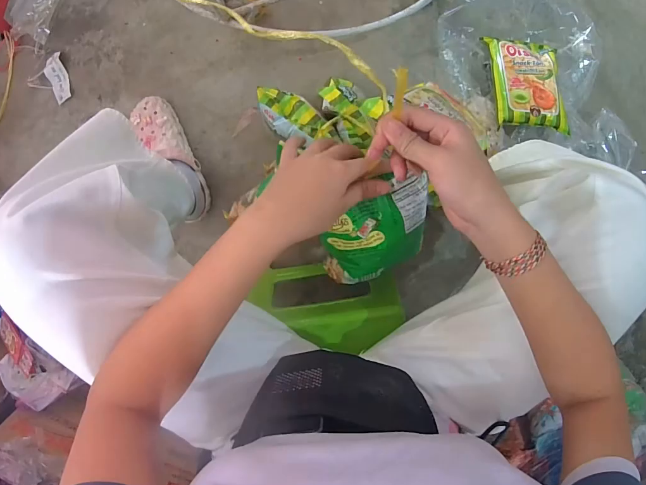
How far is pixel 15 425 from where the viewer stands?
2.058 ft

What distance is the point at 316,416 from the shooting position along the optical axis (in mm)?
315

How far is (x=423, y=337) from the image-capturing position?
0.430 m

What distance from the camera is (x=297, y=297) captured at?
2.715 ft

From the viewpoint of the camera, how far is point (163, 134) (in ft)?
2.180

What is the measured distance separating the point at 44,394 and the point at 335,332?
722 mm

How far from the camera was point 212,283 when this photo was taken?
31.4 cm

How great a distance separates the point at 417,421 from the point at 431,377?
8.2 cm

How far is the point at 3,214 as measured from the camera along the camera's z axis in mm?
271

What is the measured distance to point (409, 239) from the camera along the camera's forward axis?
0.446 metres

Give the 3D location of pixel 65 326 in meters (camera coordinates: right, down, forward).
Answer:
(-0.232, 0.075, 0.292)

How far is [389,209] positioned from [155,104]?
50.6cm

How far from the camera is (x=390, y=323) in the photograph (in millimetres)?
570

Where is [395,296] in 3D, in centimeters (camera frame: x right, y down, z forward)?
(11.7, 8.4, 61.6)

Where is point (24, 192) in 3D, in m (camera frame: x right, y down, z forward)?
(-0.286, -0.055, 0.294)
